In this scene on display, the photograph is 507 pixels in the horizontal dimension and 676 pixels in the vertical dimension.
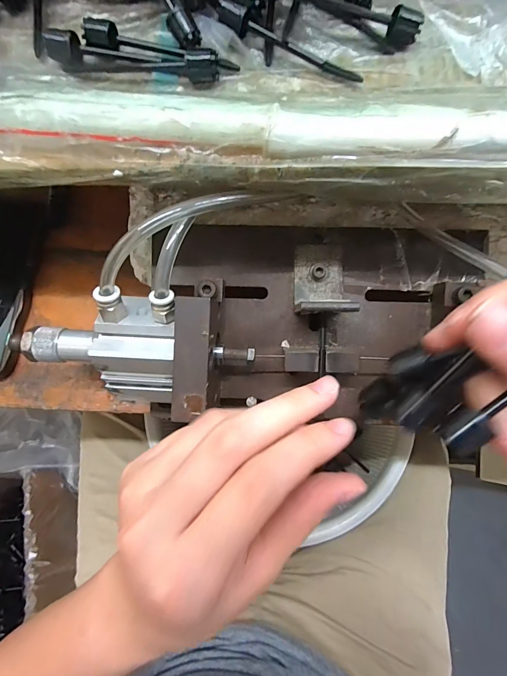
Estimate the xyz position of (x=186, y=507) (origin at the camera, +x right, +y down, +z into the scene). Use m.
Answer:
(-0.023, 0.059, 0.117)

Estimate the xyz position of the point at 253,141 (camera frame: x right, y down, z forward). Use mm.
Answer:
(0, -97, 168)

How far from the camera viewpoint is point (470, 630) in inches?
37.64

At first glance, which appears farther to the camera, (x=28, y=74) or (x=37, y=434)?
(x=37, y=434)

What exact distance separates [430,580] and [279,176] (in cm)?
44.2

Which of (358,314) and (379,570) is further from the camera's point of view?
(379,570)

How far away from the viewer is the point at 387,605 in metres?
0.349

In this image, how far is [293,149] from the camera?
0.168 metres

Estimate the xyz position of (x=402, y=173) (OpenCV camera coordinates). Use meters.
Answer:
(0.077, -0.085, 0.174)

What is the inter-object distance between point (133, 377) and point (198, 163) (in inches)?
5.14

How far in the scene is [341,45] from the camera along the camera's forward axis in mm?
194

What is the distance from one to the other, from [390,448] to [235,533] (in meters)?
0.399

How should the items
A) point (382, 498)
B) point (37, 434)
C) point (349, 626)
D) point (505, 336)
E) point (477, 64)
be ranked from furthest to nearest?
point (37, 434) > point (382, 498) > point (349, 626) > point (477, 64) > point (505, 336)

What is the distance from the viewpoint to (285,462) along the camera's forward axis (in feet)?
0.383

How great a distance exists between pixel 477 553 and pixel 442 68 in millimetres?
1234

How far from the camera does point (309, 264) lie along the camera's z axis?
0.807 ft

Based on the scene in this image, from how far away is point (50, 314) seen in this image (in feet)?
0.990

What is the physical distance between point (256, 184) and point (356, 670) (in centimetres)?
43.7

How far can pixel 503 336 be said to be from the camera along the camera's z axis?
0.358 feet

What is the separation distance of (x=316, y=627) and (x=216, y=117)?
1.481ft

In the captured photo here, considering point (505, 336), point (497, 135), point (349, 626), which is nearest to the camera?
point (505, 336)

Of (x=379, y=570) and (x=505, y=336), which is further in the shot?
(x=379, y=570)

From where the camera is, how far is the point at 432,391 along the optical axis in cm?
13.2
